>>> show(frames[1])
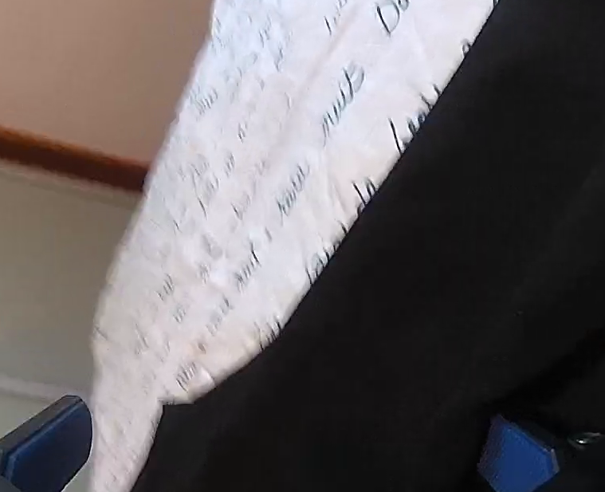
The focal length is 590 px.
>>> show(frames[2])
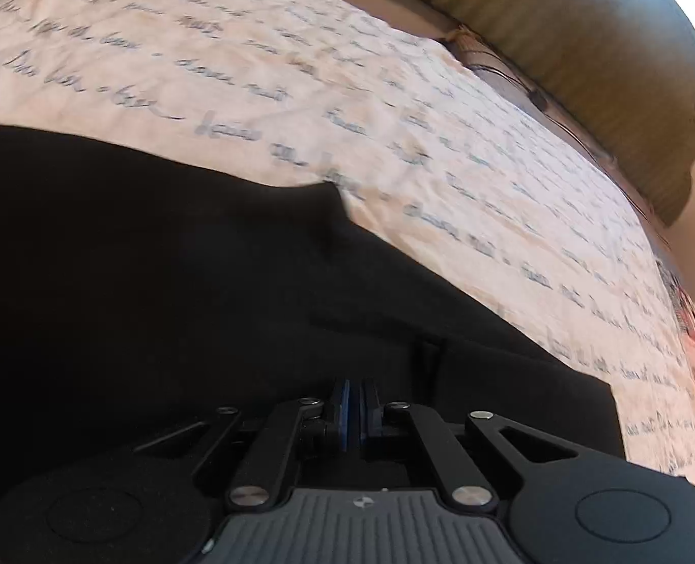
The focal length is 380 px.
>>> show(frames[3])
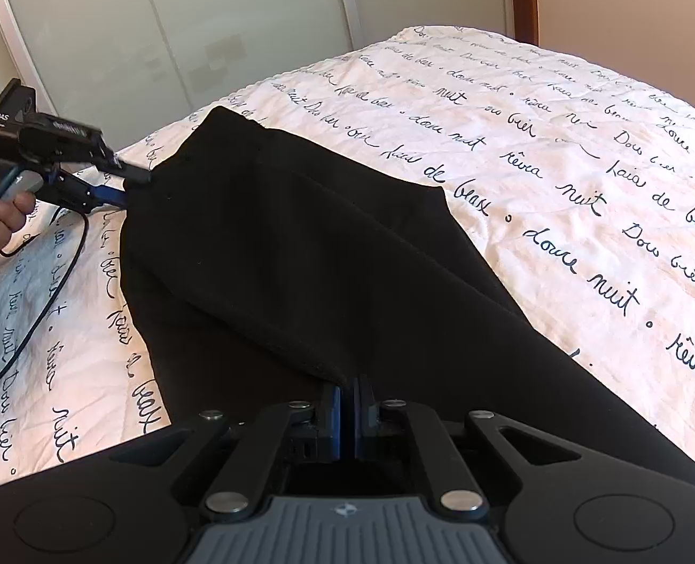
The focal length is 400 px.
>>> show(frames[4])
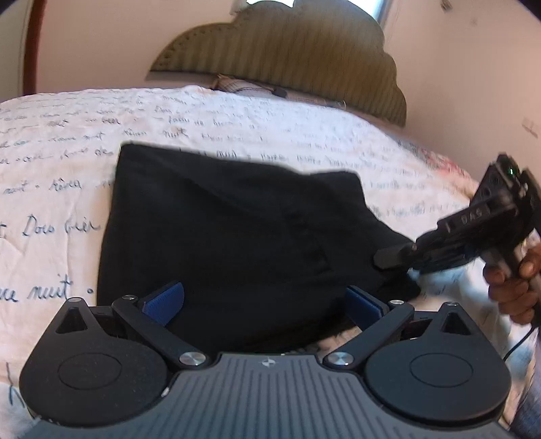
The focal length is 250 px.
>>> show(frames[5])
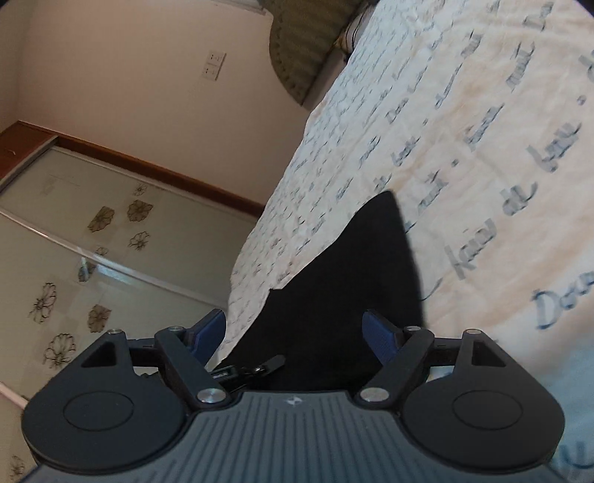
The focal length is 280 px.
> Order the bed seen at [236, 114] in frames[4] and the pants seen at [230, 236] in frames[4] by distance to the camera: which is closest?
pants
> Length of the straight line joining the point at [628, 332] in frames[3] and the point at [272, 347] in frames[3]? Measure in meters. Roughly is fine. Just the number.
0.2
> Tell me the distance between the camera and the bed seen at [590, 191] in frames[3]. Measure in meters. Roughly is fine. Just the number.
0.3
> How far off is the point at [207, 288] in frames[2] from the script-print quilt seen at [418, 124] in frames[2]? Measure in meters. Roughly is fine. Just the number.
0.3
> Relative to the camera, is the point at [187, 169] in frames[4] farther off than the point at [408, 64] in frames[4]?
no
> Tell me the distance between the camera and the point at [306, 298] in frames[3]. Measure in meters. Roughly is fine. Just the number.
0.2
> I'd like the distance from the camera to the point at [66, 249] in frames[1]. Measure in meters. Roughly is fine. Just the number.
1.5
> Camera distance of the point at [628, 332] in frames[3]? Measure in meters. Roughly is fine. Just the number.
0.2
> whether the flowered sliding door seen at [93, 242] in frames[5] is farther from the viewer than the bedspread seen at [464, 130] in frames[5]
yes
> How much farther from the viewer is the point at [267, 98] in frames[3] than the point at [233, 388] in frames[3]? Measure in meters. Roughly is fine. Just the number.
0.4
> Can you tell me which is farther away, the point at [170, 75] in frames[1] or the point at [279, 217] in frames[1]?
point at [170, 75] in frames[1]
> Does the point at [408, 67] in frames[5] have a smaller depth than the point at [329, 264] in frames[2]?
no
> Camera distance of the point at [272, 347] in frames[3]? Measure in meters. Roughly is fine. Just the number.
0.2
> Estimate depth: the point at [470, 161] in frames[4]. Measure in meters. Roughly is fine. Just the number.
1.5
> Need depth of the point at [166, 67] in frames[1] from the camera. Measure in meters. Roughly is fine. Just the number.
1.6
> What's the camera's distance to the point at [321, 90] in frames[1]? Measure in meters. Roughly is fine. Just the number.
0.4
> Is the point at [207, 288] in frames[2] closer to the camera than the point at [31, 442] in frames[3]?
yes
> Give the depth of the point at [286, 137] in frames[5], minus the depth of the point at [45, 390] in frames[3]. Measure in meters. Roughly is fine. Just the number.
1.3
